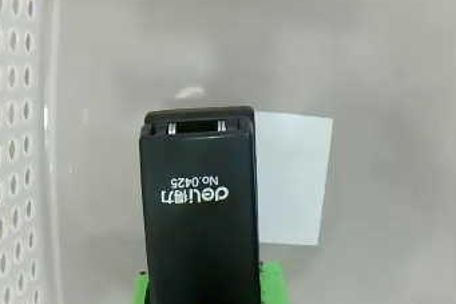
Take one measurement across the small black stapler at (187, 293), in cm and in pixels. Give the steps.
Real size ~ 2.8 cm
Edges: (147, 296), (261, 290)
Size in the image = sqrt((261 - 147)**2 + (296 - 290)**2) = 114 px
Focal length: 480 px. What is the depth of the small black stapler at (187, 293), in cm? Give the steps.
Distance from the camera = focal length * real size / size in the image = 480 * 2.8 / 114 = 11.8 cm
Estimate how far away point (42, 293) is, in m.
0.174
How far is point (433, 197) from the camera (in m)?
0.187
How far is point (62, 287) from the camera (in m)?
0.181
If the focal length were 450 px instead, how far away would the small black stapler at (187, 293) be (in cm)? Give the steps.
Distance from the camera = focal length * real size / size in the image = 450 * 2.8 / 114 = 11.1 cm
